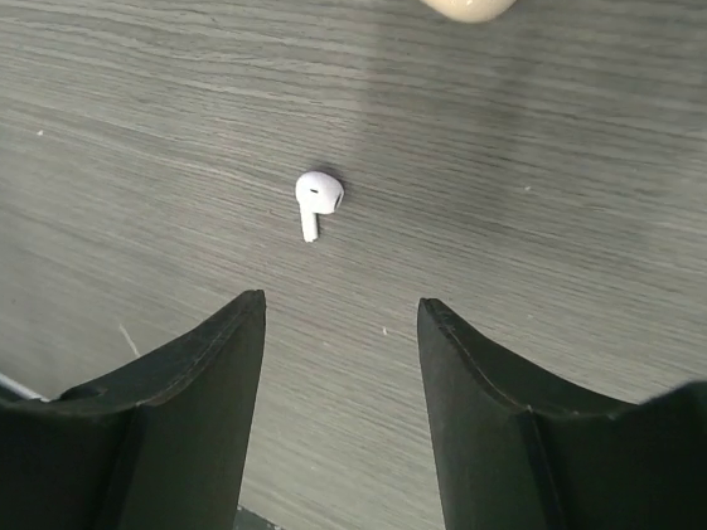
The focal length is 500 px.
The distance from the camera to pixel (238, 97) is 19.4 cm.
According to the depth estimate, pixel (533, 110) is 15.3 cm from the camera.
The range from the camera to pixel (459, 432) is 9.7 cm.
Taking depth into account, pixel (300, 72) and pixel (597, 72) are 9.9 cm apart.
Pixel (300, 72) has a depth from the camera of 17.9 cm.
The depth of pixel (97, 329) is 30.3 cm.
